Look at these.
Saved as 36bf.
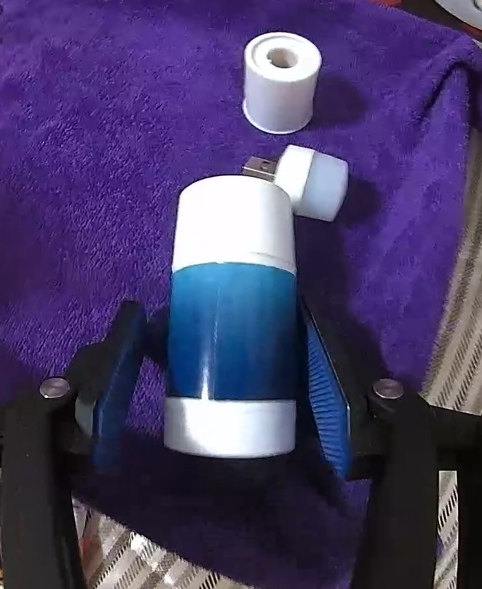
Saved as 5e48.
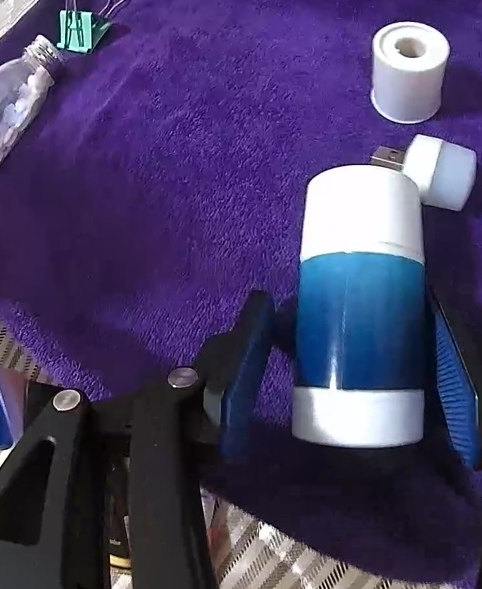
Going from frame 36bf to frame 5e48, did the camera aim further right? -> no
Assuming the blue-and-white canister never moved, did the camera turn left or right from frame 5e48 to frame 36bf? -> right
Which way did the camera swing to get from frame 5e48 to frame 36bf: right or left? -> right
